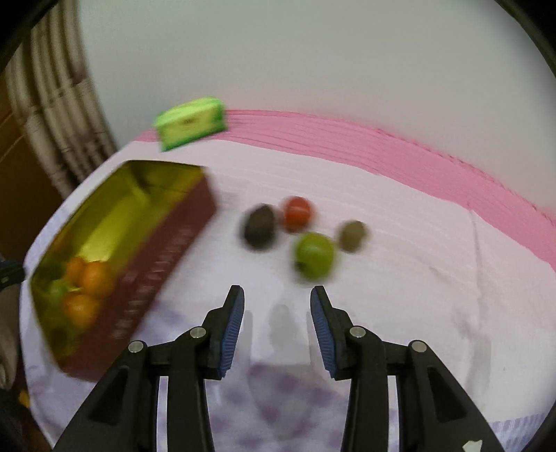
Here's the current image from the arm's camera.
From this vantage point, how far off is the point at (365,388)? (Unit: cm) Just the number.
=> 4.8
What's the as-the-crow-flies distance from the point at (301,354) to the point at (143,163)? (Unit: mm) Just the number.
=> 279
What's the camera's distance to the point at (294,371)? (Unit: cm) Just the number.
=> 12.1
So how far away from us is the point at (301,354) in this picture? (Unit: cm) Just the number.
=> 12.9
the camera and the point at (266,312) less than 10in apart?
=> yep
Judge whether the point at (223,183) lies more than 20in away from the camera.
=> nope
